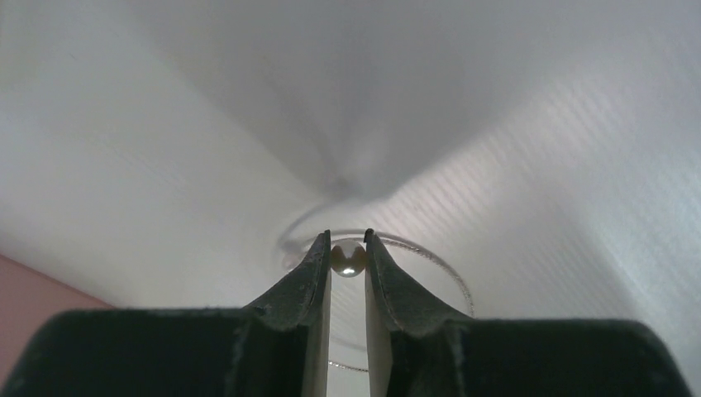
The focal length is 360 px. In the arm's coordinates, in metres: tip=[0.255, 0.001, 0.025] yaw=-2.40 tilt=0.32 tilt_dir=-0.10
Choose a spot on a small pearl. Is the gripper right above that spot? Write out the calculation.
Small pearl: pixel (349, 255)
Where the gripper would land: (358, 213)
Gap right in the image ≈ -0.003 m
Gap up in the image ≈ -0.024 m
Image right, in the arm's axes = (cos(yaw), sin(yaw)) = (cos(-2.40), sin(-2.40)) = (-0.737, -0.675)
Image up, in the arm's axes = (-sin(yaw), cos(yaw)) = (0.675, -0.737)
Move = gap right · image right + gap up · image up = -0.003 · (-0.737, -0.675) + (-0.024) · (0.675, -0.737) = (-0.014, 0.020) m
New position = tip + move = (0.255, 0.001) + (-0.014, 0.020) = (0.241, 0.021) m
Distance to move = √((-0.014)² + 0.020²) = 0.024 m
Lined up (within 0.02 m)? 0.024 ≥ 0.02, so no
